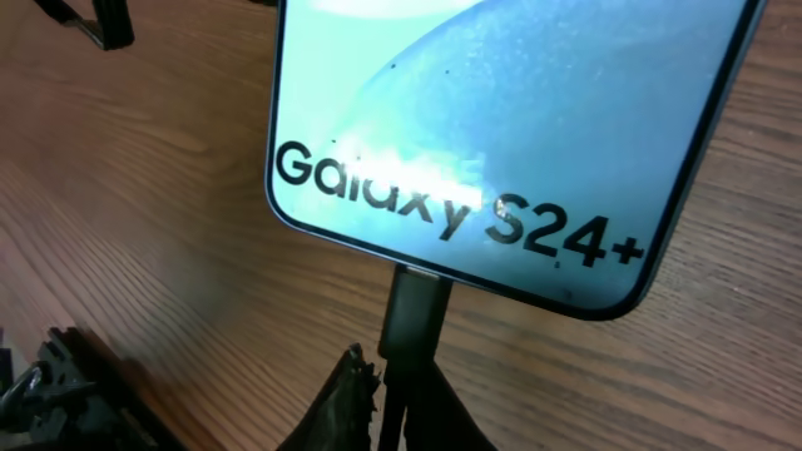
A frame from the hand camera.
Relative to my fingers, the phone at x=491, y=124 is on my right.
